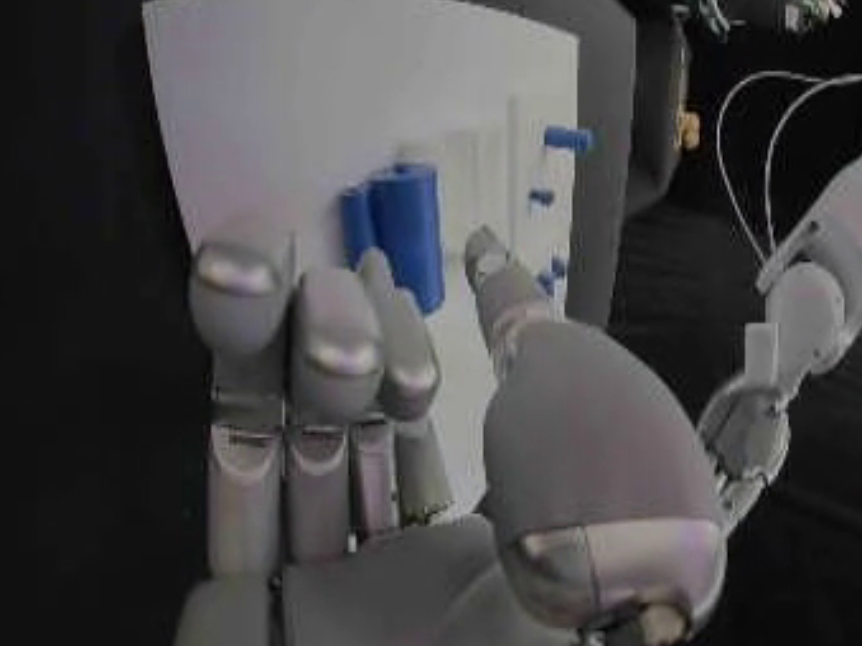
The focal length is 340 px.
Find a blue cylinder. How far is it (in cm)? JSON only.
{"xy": [403, 197], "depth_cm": 14.4}
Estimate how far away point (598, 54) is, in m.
0.38
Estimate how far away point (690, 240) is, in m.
2.10
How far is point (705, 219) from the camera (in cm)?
240.4
